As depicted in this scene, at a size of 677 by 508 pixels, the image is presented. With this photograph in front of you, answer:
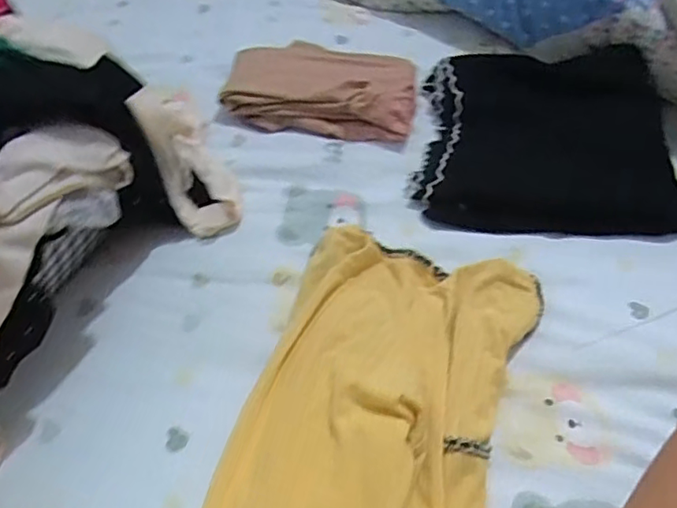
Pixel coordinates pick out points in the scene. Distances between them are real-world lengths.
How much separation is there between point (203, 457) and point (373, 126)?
433 mm

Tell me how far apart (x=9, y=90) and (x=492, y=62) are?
0.560 m

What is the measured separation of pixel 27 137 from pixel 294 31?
1.876ft

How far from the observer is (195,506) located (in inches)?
17.36

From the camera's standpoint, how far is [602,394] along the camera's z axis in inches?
19.91

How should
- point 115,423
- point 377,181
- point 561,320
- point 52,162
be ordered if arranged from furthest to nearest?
point 377,181, point 561,320, point 115,423, point 52,162

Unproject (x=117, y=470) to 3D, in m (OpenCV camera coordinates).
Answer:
(-0.177, 0.173, 0.460)

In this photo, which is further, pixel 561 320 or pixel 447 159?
pixel 447 159

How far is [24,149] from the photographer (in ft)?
1.423

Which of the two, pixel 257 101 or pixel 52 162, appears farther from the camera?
pixel 257 101

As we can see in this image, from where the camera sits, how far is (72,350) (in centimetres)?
52.5

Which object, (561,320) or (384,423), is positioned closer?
(384,423)

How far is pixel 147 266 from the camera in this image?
598mm

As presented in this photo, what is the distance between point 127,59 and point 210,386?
0.590 m

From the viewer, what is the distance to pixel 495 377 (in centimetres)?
49.4

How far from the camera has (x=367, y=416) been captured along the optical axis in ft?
1.466

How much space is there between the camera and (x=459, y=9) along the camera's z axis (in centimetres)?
86.5

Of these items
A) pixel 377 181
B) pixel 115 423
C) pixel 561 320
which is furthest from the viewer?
pixel 377 181

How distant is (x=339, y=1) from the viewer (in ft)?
3.138

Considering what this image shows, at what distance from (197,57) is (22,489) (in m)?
0.616

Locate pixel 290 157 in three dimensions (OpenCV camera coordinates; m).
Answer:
(-0.059, -0.118, 0.706)

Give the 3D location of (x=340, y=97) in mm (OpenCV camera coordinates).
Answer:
(2, -193, 712)

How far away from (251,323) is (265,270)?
0.066m
